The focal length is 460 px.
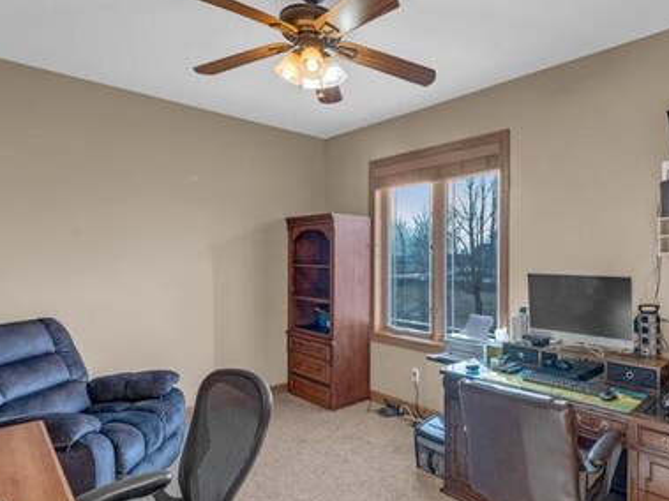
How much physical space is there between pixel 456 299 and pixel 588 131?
1679mm

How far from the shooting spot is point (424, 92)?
3.56 metres

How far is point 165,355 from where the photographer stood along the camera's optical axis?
414 cm

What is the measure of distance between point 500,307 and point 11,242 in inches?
134

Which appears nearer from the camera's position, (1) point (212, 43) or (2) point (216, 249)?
(1) point (212, 43)

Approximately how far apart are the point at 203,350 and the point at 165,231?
107cm

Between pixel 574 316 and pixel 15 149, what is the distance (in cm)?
383

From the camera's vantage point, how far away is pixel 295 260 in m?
4.79

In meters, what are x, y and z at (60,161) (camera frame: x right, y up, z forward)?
(-1.88, 0.63, 3.77)

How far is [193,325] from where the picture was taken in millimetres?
4303

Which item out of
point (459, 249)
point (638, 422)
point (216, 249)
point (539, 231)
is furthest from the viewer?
point (216, 249)

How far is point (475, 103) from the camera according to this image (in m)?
3.49

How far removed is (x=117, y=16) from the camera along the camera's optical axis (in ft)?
9.14

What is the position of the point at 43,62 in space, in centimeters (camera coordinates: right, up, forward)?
(-186, 123, 354)

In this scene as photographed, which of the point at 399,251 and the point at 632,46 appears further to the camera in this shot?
the point at 399,251

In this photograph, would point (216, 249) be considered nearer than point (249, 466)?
No

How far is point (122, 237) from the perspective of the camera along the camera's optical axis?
13.2 feet

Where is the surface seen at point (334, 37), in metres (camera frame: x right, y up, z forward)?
(0.02, 0.97, 2.18)

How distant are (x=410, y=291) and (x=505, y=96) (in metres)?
1.89

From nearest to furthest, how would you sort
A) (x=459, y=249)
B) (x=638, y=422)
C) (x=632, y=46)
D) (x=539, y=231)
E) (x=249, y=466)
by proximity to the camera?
(x=249, y=466)
(x=638, y=422)
(x=632, y=46)
(x=539, y=231)
(x=459, y=249)

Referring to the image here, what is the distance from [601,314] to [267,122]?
3.48 meters

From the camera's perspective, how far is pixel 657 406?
1.87m

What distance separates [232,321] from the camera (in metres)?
4.52
